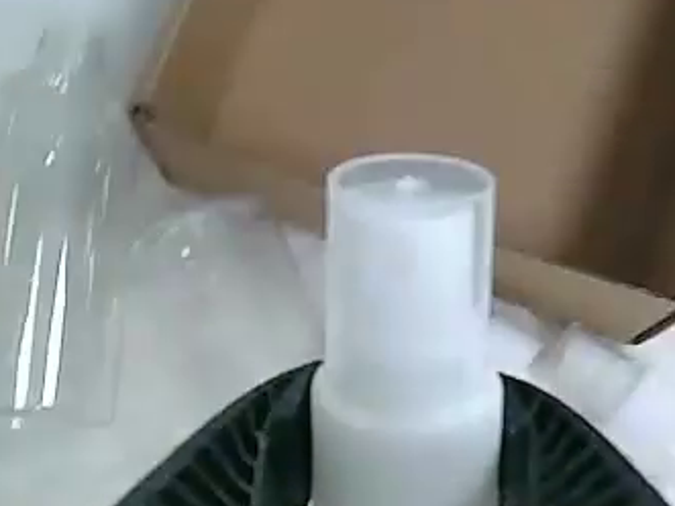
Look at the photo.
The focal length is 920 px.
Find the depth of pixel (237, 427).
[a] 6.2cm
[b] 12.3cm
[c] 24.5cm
[b] 12.3cm
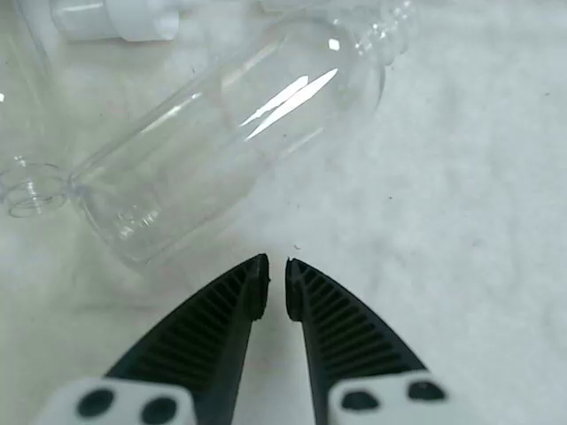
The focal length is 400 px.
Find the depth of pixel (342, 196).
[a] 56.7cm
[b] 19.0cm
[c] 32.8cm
[b] 19.0cm
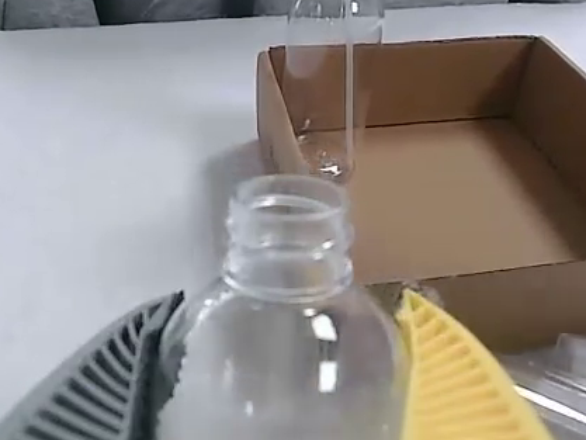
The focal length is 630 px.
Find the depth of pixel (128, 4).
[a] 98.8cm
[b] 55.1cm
[b] 55.1cm
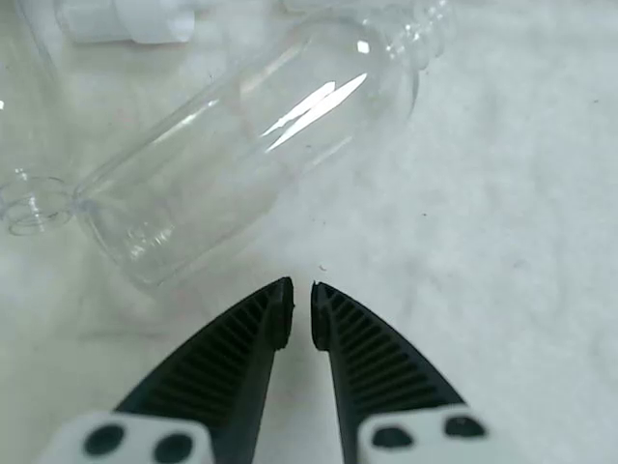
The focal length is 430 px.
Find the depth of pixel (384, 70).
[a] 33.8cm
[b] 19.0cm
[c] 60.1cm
[b] 19.0cm
